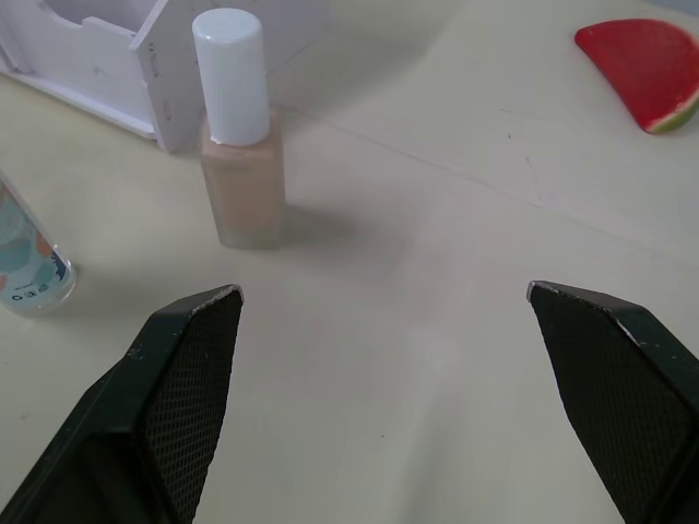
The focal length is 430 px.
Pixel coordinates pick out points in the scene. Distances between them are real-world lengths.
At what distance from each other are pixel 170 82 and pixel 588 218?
9.91 inches

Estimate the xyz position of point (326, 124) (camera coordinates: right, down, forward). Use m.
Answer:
(-0.016, -0.088, 0.289)

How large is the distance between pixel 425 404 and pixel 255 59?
151mm

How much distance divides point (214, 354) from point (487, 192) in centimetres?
22.1

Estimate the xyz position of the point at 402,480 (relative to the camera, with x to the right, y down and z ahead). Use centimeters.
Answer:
(2.0, 8.7, 16.5)

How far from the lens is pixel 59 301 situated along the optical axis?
19.3cm

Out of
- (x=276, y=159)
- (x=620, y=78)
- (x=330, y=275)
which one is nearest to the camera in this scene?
(x=276, y=159)

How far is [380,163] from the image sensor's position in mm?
271

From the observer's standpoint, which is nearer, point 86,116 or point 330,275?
point 330,275

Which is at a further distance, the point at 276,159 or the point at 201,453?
the point at 276,159

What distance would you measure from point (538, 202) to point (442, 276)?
0.298ft

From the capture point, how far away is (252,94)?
6.33 inches

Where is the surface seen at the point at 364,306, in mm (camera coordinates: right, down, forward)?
(7, 24, 208)

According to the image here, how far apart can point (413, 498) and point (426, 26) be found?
1.216 ft

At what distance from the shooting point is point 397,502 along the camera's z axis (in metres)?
0.161

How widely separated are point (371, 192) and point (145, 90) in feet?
0.434

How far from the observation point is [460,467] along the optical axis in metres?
0.168

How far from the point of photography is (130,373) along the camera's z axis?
61 mm

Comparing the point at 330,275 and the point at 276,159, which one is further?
the point at 330,275

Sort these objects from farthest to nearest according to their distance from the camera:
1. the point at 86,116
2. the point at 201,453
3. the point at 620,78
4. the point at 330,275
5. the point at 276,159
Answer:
the point at 620,78, the point at 86,116, the point at 330,275, the point at 276,159, the point at 201,453

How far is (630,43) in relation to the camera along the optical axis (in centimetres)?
35.6

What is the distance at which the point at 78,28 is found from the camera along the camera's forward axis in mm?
220

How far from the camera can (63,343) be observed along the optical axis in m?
0.184
